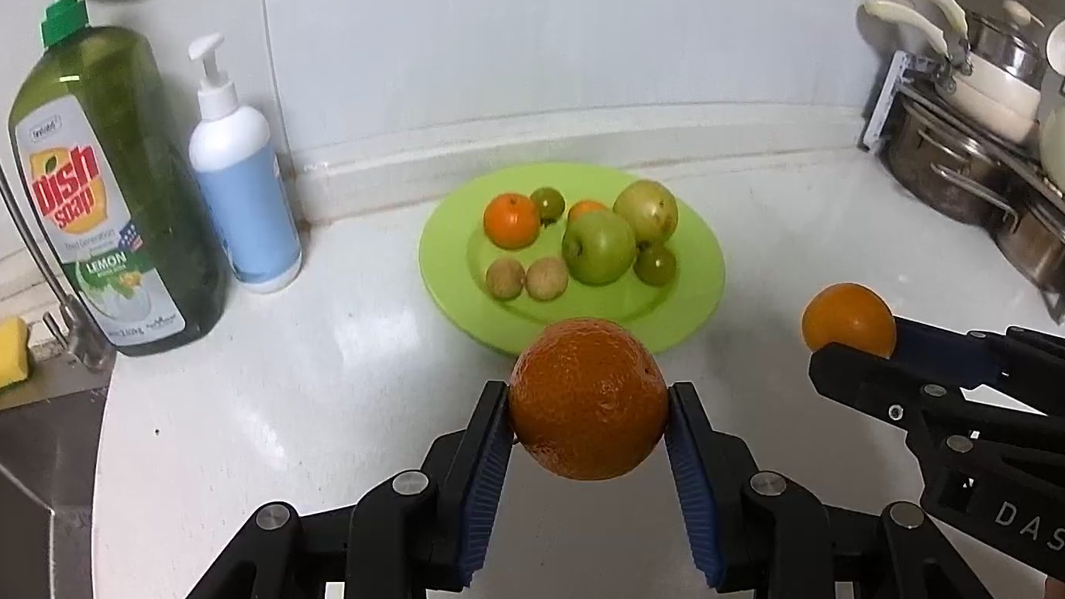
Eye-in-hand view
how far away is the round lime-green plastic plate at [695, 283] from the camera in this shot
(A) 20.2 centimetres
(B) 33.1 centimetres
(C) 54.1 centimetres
B
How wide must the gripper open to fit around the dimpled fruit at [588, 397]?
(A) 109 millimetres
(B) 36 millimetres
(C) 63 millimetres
B
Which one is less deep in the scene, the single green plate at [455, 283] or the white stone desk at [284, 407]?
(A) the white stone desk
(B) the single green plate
A
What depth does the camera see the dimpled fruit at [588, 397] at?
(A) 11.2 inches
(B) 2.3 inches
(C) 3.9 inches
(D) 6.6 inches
C
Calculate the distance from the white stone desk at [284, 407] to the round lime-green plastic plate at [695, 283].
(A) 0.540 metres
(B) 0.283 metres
B
